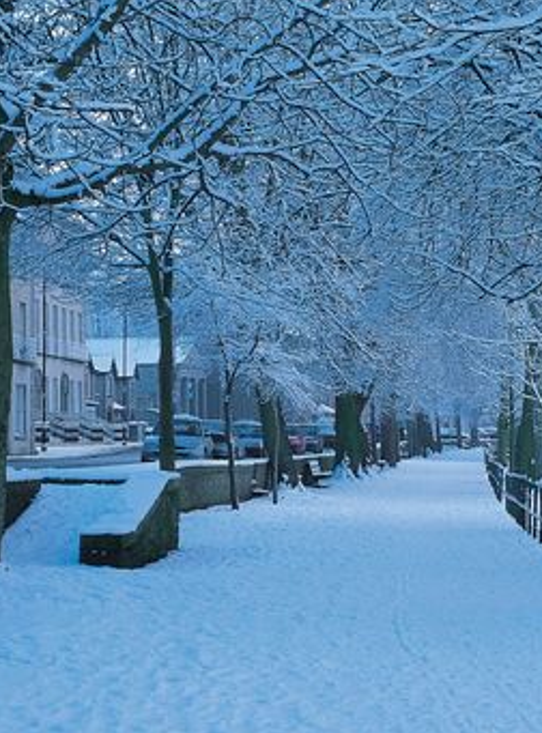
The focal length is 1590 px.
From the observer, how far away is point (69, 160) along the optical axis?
43.3 feet

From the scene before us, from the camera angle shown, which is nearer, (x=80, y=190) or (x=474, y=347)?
(x=80, y=190)

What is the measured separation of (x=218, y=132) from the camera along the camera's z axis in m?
13.5

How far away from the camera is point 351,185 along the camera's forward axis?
14.1 metres

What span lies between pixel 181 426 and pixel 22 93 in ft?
137

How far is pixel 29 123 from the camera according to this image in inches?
465

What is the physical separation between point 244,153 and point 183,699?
5406 mm

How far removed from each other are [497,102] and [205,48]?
2.51m

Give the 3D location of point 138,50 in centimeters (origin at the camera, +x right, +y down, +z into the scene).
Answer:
(-127, -304, 1512)

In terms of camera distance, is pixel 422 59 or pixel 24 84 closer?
pixel 24 84

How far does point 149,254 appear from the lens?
24764mm

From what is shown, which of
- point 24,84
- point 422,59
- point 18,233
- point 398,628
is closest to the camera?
point 24,84

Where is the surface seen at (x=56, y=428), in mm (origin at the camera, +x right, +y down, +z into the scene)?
(-10316, 2987, 77024)

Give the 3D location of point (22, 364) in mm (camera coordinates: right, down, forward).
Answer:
(-10050, -98, 64467)

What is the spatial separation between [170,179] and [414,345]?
3374 cm

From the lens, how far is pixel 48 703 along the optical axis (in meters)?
9.41

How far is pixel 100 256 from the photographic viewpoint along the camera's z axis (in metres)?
27.7

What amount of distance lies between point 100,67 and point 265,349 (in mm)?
18716

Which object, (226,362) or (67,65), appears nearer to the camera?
(67,65)

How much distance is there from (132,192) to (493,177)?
593 centimetres

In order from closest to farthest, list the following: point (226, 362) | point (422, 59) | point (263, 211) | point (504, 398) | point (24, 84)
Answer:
point (24, 84) < point (422, 59) < point (263, 211) < point (226, 362) < point (504, 398)

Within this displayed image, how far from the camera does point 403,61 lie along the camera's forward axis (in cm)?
1074

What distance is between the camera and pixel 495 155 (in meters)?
14.8
